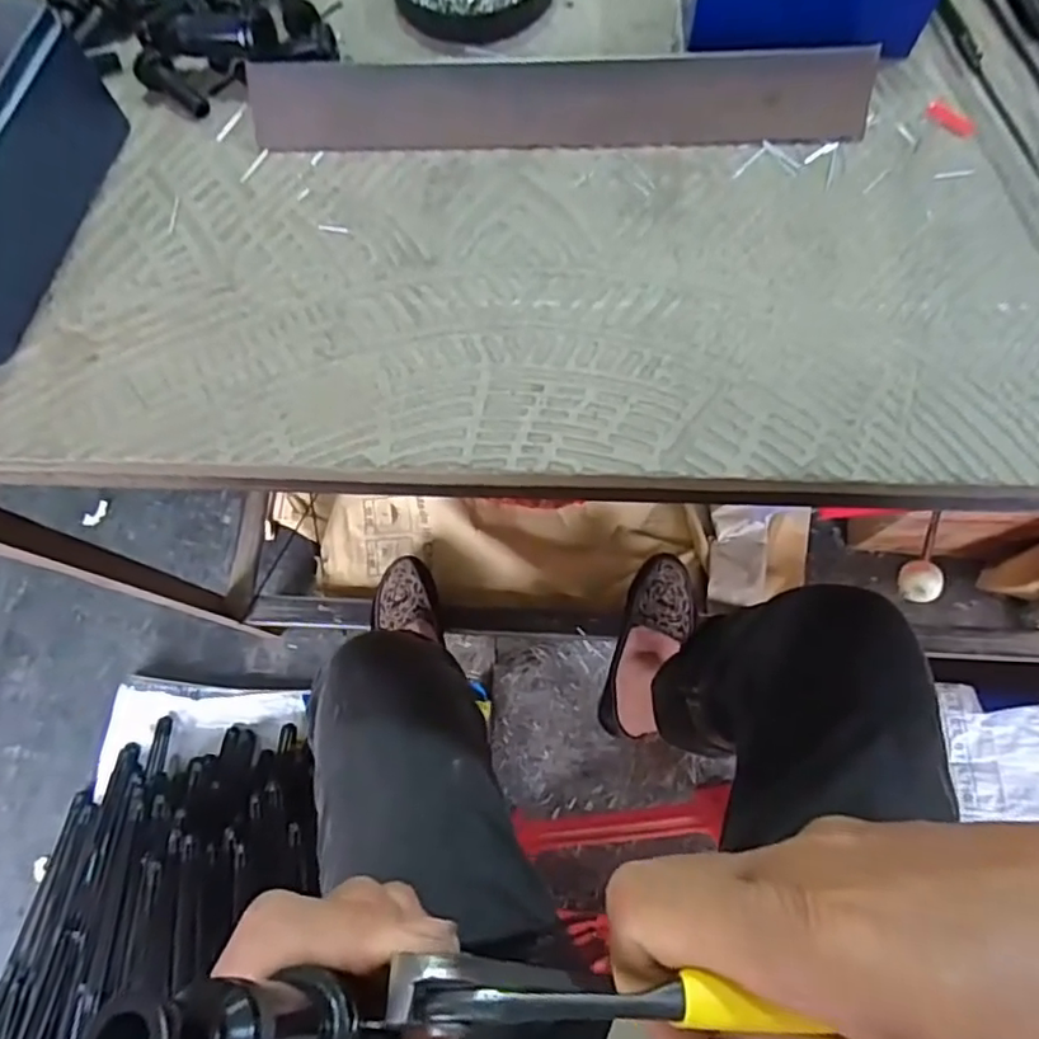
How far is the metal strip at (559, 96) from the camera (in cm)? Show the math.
Edges: (249, 108), (872, 96)
Actual span ≈ 28.9 cm
Span in the image = √((872 - 249)² + (108 - 96)²) = 623 px
Focal length ≈ 730 px
Depth = focal length × actual span / span in the image = 730 × 28.9 / 623 = 33.9 cm
